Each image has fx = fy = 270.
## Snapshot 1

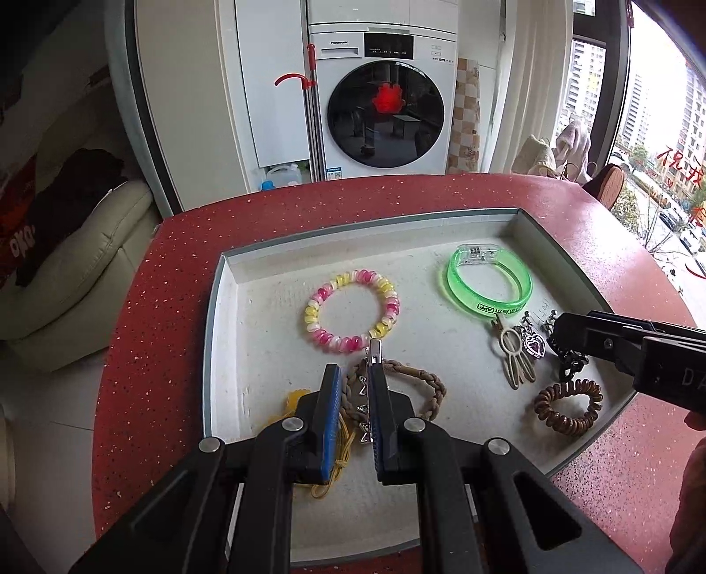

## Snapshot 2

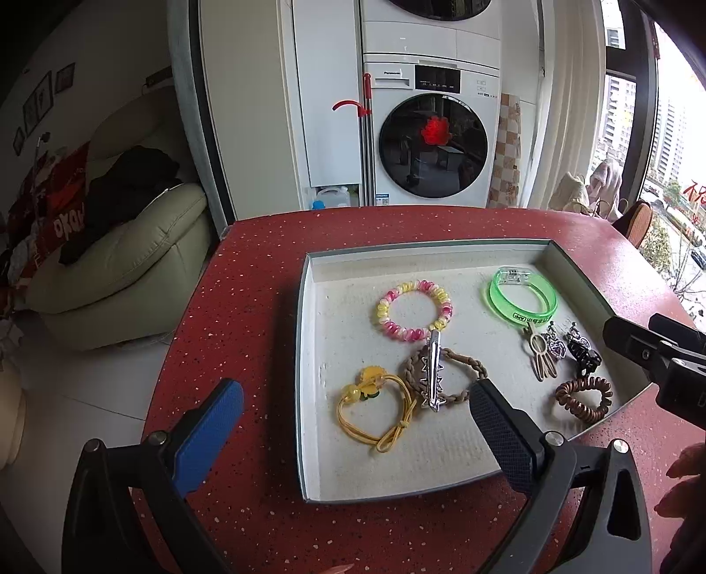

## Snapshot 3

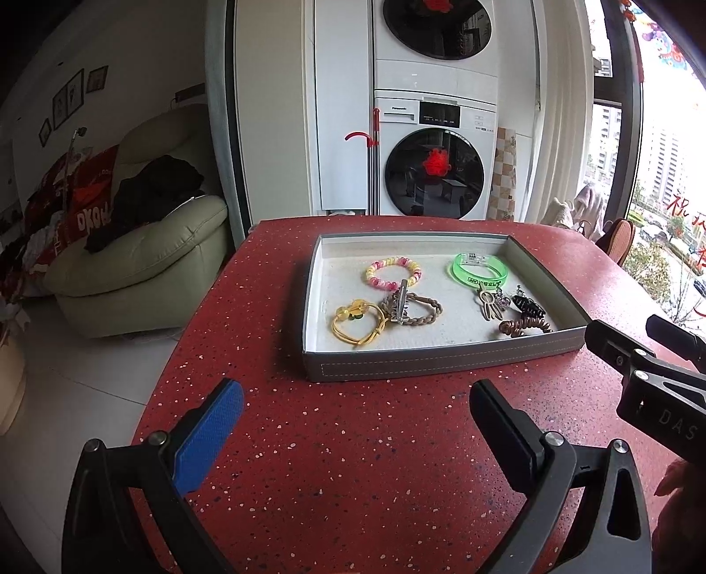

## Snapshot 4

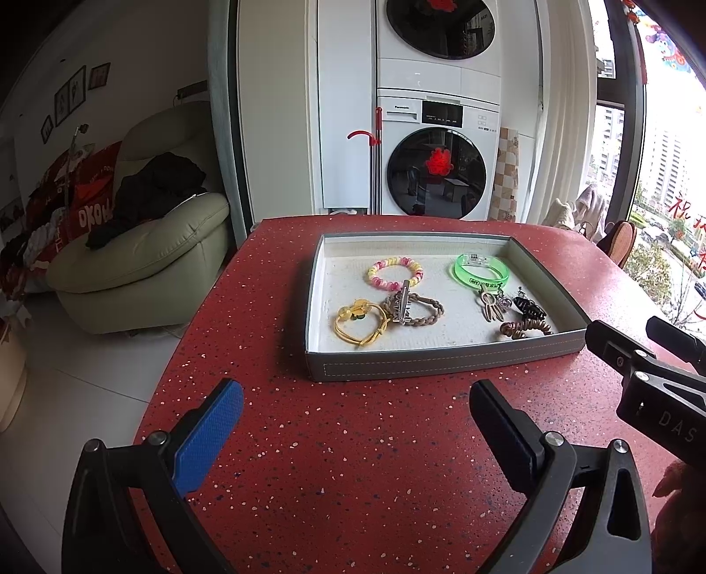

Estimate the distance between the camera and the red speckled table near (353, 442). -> The red speckled table near (353, 442) sits about 6.9 inches away.
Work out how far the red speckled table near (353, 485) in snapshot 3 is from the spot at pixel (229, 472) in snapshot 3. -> Roughly 3.5 inches in a straight line.
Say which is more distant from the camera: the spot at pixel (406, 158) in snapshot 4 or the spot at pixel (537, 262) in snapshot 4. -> The spot at pixel (406, 158) in snapshot 4 is the farther one.
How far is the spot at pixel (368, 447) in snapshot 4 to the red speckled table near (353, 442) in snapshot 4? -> Around 0.5 inches.
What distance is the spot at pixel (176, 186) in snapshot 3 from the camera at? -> About 36.2 inches from the camera.
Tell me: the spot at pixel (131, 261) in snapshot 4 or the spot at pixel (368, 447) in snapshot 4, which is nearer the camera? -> That would be the spot at pixel (368, 447) in snapshot 4.
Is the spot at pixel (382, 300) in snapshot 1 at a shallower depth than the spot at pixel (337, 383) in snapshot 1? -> no
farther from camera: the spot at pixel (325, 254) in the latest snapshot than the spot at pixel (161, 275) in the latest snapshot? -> no
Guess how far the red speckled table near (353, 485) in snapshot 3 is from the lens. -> Maybe 5.8 inches.
